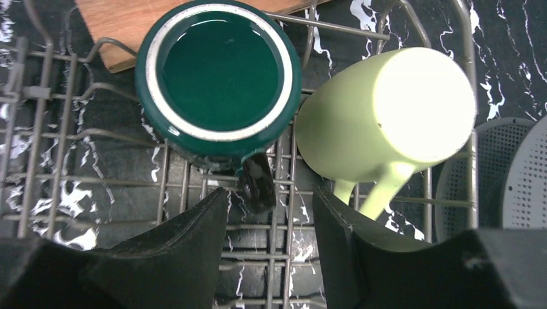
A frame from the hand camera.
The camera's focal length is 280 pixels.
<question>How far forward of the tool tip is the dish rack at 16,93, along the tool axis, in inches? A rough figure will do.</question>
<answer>Along the tool axis, the dish rack at 16,93 sits beyond the tool tip by 3 inches.</answer>
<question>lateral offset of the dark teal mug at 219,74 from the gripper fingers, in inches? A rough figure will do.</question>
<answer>The lateral move that lines the hand up with the dark teal mug at 219,74 is 1 inch left.</answer>
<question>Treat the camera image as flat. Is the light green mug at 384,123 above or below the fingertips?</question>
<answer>In the camera image, the light green mug at 384,123 is above the fingertips.</answer>
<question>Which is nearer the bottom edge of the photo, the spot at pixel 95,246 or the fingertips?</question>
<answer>The spot at pixel 95,246 is nearer the bottom of the photo than the fingertips.</answer>
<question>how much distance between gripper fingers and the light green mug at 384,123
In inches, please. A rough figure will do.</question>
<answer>Straight-line range from the fingertips to the light green mug at 384,123: 3 inches.</answer>
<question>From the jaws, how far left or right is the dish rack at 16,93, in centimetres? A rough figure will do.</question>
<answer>The left-right offset of the dish rack at 16,93 with respect to the end effector is 18 centimetres left.</answer>
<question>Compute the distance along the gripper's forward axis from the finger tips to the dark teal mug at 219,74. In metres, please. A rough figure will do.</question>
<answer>Looking down the gripper's axis, the fingertips are behind the dark teal mug at 219,74 by 0.04 metres.</answer>
